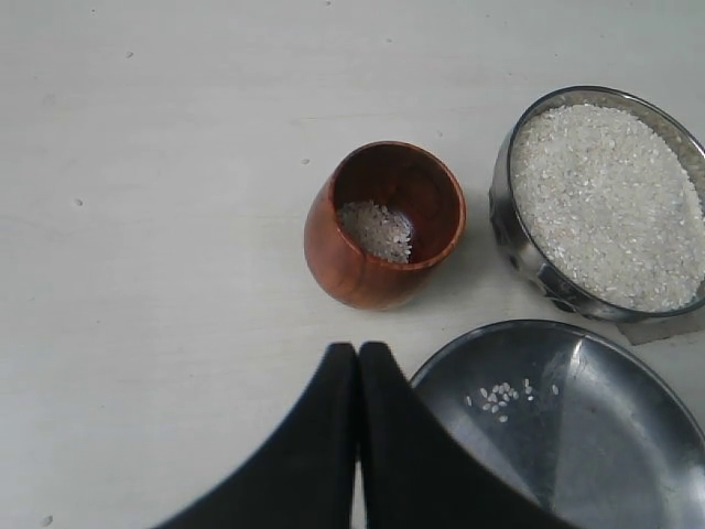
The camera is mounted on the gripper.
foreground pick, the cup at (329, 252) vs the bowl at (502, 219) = the cup
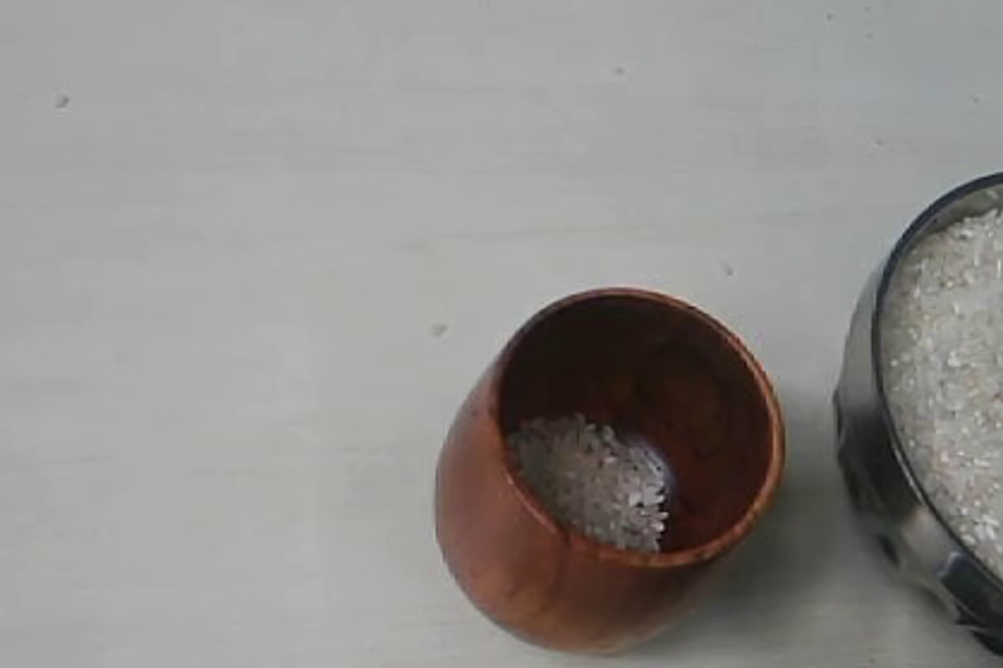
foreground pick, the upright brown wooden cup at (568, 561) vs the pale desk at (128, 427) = the upright brown wooden cup
